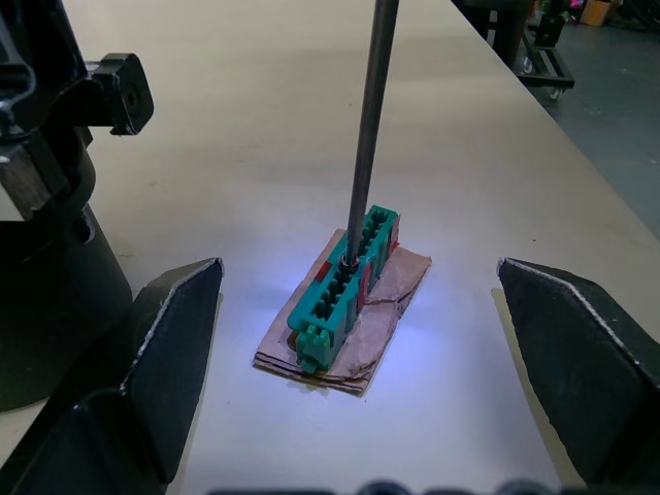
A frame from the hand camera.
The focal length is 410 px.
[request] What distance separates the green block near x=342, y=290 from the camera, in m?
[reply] 0.097 m
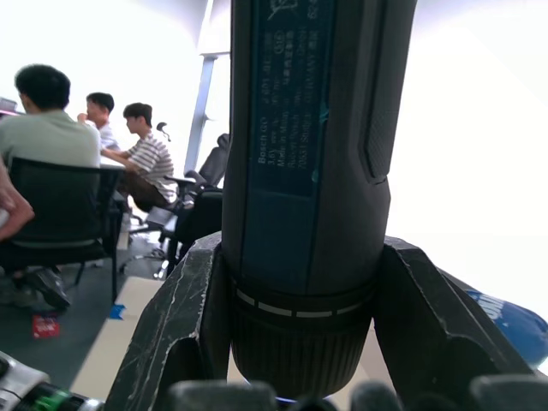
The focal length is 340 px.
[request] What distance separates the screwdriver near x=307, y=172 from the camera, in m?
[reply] 0.062 m
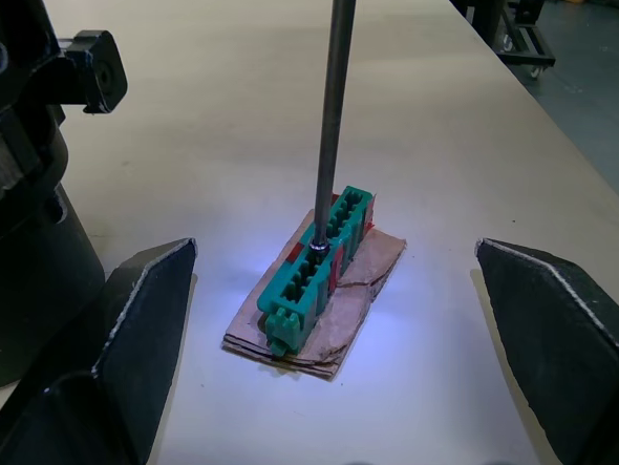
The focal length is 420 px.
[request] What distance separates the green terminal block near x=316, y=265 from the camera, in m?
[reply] 0.097 m
